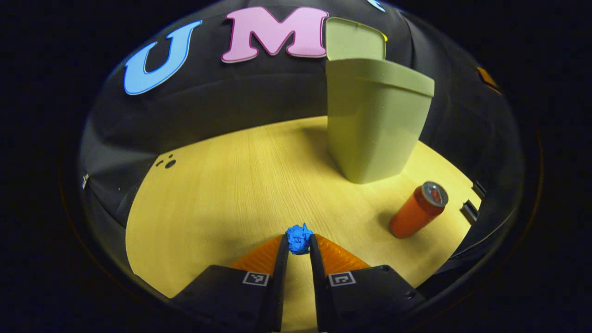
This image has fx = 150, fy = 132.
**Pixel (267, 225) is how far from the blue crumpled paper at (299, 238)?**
11.7 cm

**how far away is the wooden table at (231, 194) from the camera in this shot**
29.6 cm

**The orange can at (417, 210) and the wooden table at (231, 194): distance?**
34.2 cm

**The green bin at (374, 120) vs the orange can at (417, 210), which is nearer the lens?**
the orange can

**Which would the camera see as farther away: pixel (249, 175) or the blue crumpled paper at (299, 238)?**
pixel (249, 175)

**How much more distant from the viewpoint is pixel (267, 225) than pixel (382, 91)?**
7.3 cm

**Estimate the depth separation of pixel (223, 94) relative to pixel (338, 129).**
6.9 cm

